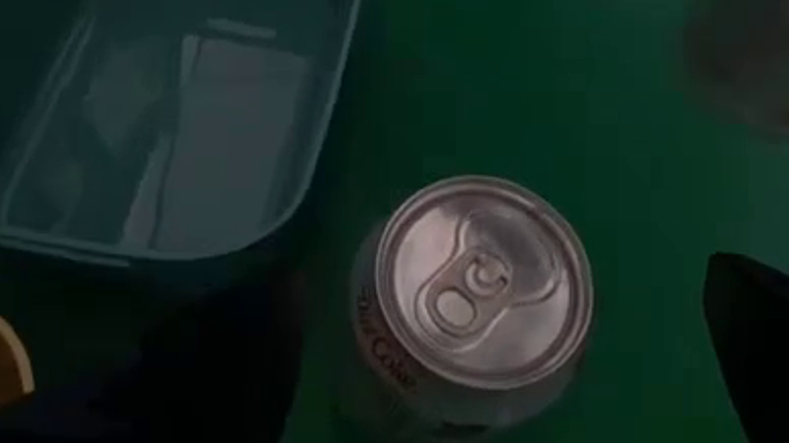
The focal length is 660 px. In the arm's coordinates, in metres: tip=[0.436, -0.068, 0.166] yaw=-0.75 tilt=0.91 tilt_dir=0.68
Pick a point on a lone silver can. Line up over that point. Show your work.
Lone silver can: pixel (468, 307)
Going straight down, the gripper lands at: (432, 358)
Offset right in the picture ≈ 0.009 m
Offset up in the picture ≈ 0.012 m
Picture right, in the arm's axes = (cos(yaw), sin(yaw)) = (cos(-0.75), sin(-0.75)) = (0.732, -0.682)
Picture up, in the arm's axes = (-sin(yaw), cos(yaw)) = (0.682, 0.732)
Move = offset right * picture right + offset up * picture up = 0.009 * (0.732, -0.682) + 0.012 * (0.682, 0.732) = (0.015, 0.003) m
Target = tip + move = (0.436, -0.068) + (0.015, 0.003) = (0.451, -0.065) m
Distance to move = sqrt(0.015^2 + 0.003^2) = 0.015 m
Lined up already (within 0.02 m)? 0.015 < 0.02, so yes
